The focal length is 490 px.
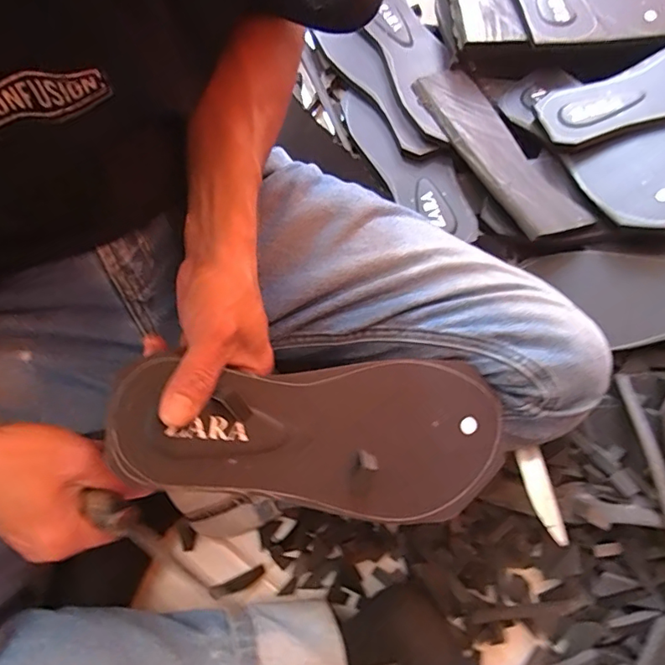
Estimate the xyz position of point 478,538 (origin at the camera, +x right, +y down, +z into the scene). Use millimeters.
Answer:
(127, 180, 424)

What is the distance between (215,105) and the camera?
1.105 feet

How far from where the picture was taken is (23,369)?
36.4 centimetres

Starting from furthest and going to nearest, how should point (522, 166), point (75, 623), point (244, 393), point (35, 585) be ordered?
point (522, 166) > point (35, 585) > point (75, 623) > point (244, 393)

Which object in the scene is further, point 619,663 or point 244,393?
point 619,663

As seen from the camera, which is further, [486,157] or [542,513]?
[486,157]

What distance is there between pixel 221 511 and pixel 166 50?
0.353 metres

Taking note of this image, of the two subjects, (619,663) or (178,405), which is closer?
(178,405)

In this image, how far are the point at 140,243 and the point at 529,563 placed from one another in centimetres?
41.2

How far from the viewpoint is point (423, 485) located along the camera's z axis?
0.315 m

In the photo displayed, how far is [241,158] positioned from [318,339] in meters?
0.142

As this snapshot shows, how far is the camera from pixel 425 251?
1.281ft

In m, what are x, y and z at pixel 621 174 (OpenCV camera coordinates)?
(0.280, -0.153, 0.473)

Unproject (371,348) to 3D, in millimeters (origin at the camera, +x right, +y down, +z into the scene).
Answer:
(31, 13, 380)

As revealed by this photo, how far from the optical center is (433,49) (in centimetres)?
60.2

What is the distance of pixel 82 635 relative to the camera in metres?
0.335

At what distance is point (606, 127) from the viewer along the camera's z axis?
1.590 ft

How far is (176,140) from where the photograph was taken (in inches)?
14.16

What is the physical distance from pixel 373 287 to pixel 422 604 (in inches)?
9.62

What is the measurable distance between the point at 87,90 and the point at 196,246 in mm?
109

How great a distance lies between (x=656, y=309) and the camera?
0.439 meters

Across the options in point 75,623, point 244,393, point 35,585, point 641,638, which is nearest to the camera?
point 244,393

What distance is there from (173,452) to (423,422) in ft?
0.528
